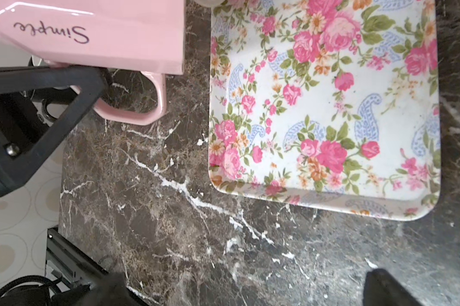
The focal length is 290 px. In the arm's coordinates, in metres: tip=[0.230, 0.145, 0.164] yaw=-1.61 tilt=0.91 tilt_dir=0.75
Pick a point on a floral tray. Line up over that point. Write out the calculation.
Floral tray: pixel (326, 114)
Going straight down, the gripper lands at: (381, 219)
Offset right in the picture ~ -0.043 m
Offset up in the picture ~ 0.073 m
Picture right, in the arm's axes = (cos(yaw), sin(yaw)) = (cos(-1.61), sin(-1.61)) = (-0.039, -0.999)
Picture up, in the arm's axes = (-sin(yaw), cos(yaw)) = (0.999, -0.039)
Move = offset right * picture right + offset up * picture up = -0.043 * (-0.039, -0.999) + 0.073 * (0.999, -0.039) = (0.075, 0.040) m
Goal = tip + move = (0.230, 0.145) + (0.075, 0.040) = (0.305, 0.185) m
Length of the move = sqrt(0.075**2 + 0.040**2) = 0.085 m
Lined up to begin with (within 0.02 m)? 0.085 >= 0.02, so no
